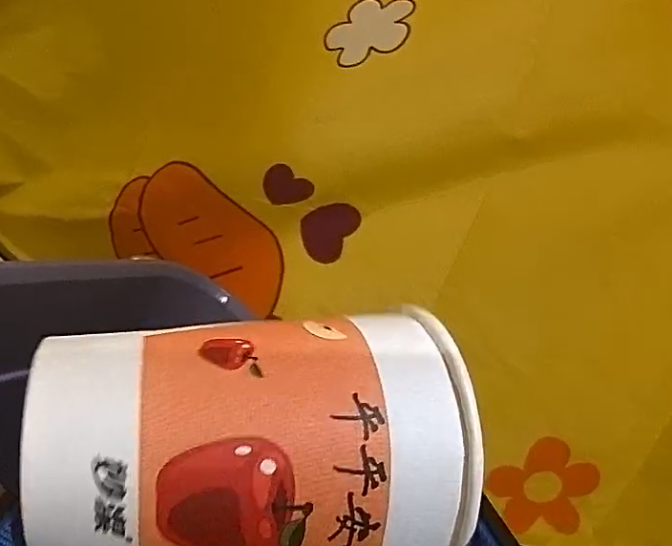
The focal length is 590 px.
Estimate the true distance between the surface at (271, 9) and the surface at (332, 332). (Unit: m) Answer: 0.378 meters
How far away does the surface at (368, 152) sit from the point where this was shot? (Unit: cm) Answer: 40.2 centimeters
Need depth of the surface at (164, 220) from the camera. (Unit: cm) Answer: 44.5 centimeters
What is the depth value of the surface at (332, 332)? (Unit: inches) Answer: 4.5 inches
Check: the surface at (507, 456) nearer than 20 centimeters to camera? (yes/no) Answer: no
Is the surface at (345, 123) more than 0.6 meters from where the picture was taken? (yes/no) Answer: no
